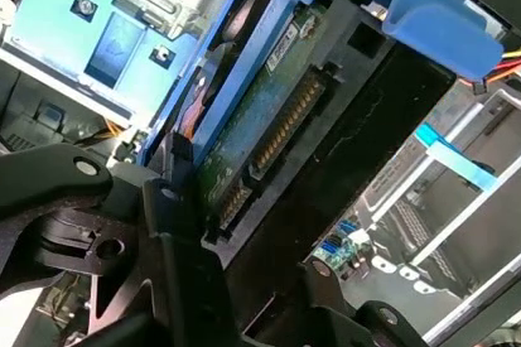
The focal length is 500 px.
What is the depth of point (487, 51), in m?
0.088
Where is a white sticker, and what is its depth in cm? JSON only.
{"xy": [290, 33], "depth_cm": 12.3}
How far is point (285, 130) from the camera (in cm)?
11.3
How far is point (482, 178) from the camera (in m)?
0.239
